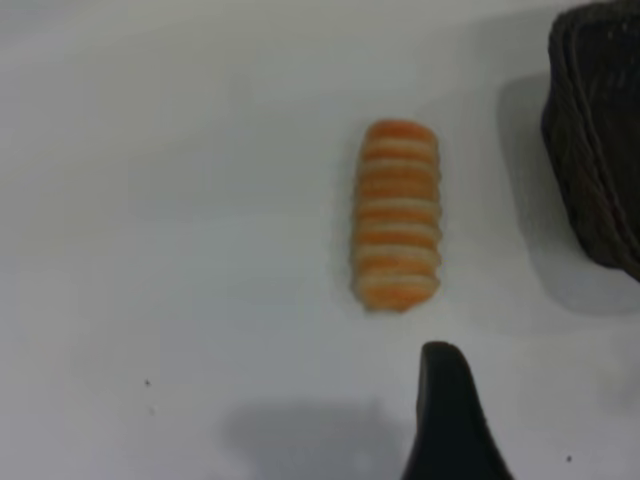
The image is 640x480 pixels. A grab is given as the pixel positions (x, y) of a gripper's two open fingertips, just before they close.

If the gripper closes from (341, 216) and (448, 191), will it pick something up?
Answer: Yes

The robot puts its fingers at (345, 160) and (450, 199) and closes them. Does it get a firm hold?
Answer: Yes

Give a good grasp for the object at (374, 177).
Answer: [[339, 213], [452, 222]]

